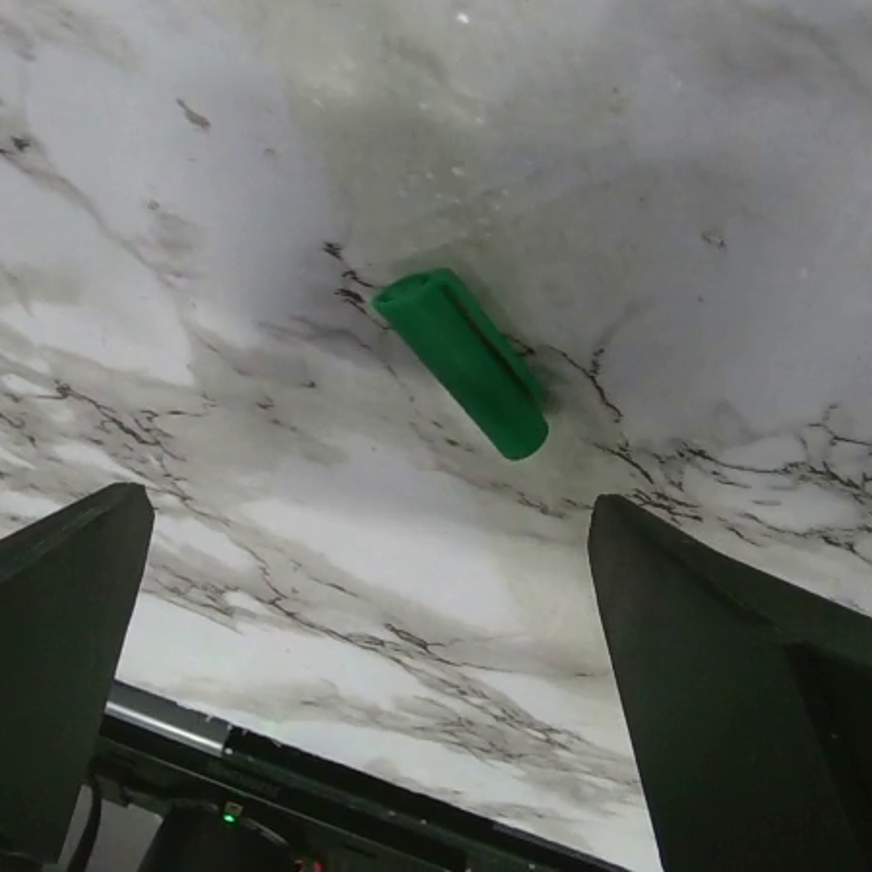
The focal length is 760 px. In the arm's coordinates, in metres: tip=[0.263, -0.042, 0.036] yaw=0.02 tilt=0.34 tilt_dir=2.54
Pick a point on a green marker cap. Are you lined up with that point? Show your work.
Green marker cap: pixel (429, 309)
Going straight down, the gripper lands at: (395, 431)
Gap right in the picture ≈ 0.009 m
Gap up in the picture ≈ 0.040 m
Picture right, in the arm's axes = (cos(yaw), sin(yaw)) = (cos(0.02), sin(0.02)) = (1.000, 0.020)
Picture up, in the arm's axes = (-sin(yaw), cos(yaw)) = (-0.020, 1.000)
Move = gap right × picture right + gap up × picture up = 0.009 × (1.000, 0.020) + 0.040 × (-0.020, 1.000) = (0.008, 0.040) m
Target = tip + move = (0.263, -0.042) + (0.008, 0.040) = (0.271, -0.002) m
Distance to move = √(0.008² + 0.040²) = 0.041 m
Lined up (within 0.02 m)? 0.041 ≥ 0.02, so no
